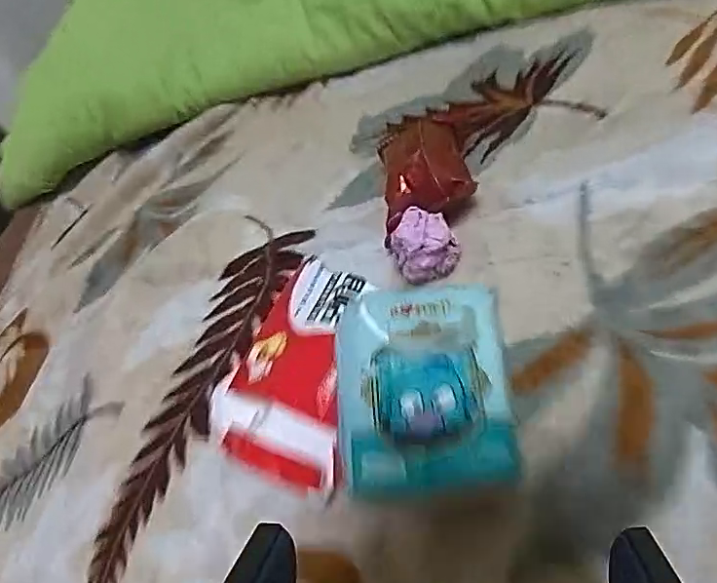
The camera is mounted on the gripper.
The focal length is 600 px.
(1) How far is the shiny dark-red foil wrapper from me, looking through this camera, in mm? Don't guess: give "none" if it isn't shown.
Solution: 251 millimeters from the camera.
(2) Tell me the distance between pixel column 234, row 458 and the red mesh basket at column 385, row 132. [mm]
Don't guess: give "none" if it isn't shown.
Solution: none
